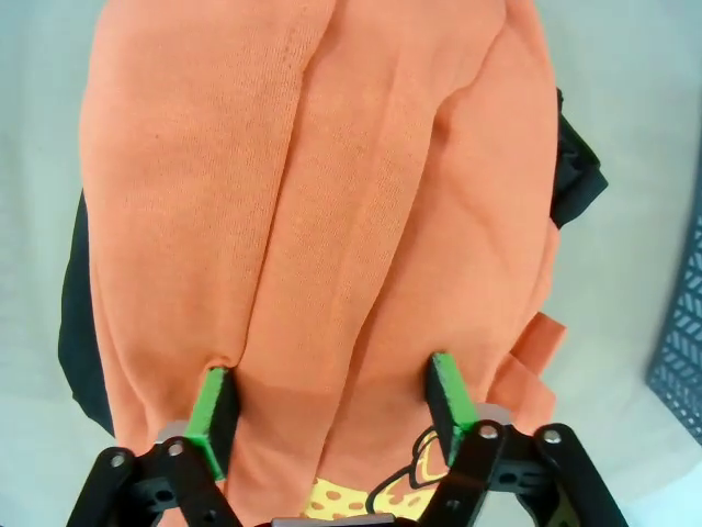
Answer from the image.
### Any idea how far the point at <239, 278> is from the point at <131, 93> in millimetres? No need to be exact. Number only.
67

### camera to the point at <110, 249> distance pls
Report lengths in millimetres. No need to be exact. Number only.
112

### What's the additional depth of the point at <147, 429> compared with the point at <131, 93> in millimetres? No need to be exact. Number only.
43

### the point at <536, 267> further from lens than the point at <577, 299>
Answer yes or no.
no

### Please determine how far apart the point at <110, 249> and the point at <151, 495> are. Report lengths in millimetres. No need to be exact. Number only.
76

